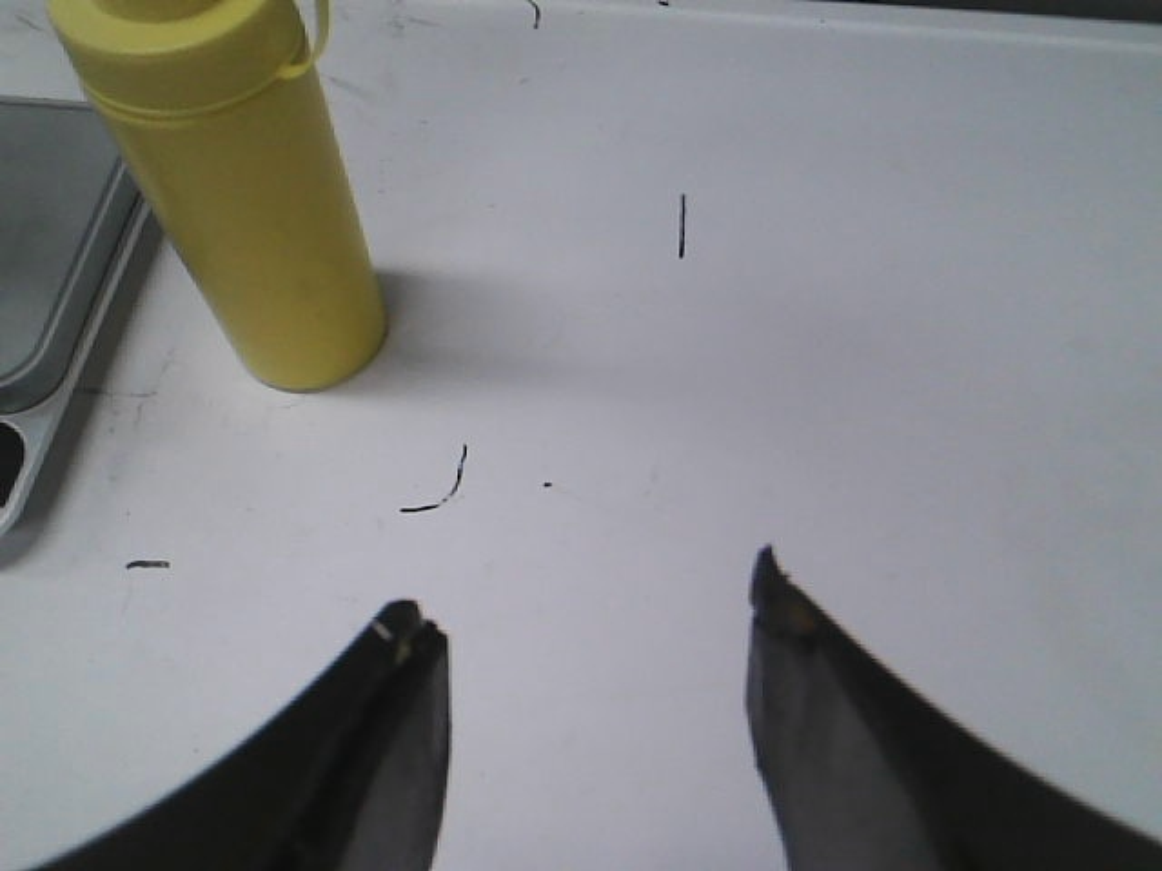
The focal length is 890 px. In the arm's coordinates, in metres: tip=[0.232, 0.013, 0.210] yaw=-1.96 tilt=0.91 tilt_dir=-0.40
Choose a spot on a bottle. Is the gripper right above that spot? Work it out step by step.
Bottle: pixel (204, 89)
Spot straight below the gripper: (588, 843)
Offset right in the image ≈ -0.099 m
Offset up in the image ≈ 0.164 m
Image right, in the arm's axes = (cos(yaw), sin(yaw)) = (cos(-1.96), sin(-1.96)) = (-0.379, -0.925)
Image up, in the arm's axes = (-sin(yaw), cos(yaw)) = (0.925, -0.379)
Move = offset right * image right + offset up * image up = -0.099 * (-0.379, -0.925) + 0.164 * (0.925, -0.379) = (0.189, 0.029) m
New position = tip + move = (0.232, 0.013) + (0.189, 0.029) = (0.421, 0.042) m
Distance to move = sqrt(0.189^2 + 0.029^2) = 0.191 m
Lined up (within 0.02 m)? 0.191 >= 0.02, so no
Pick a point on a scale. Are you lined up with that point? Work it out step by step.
Scale: pixel (75, 213)
Spot straight below the gripper: (588, 843)
Offset right in the image ≈ -0.200 m
Offset up in the image ≈ 0.225 m
Image right, in the arm's axes = (cos(yaw), sin(yaw)) = (cos(-1.96), sin(-1.96)) = (-0.379, -0.925)
Image up, in the arm's axes = (-sin(yaw), cos(yaw)) = (0.925, -0.379)
Move = offset right * image right + offset up * image up = -0.200 * (-0.379, -0.925) + 0.225 * (0.925, -0.379) = (0.284, 0.100) m
New position = tip + move = (0.232, 0.013) + (0.284, 0.100) = (0.516, 0.113) m
Distance to move = sqrt(0.284^2 + 0.100^2) = 0.301 m
Lined up (within 0.02 m)? 0.301 >= 0.02, so no
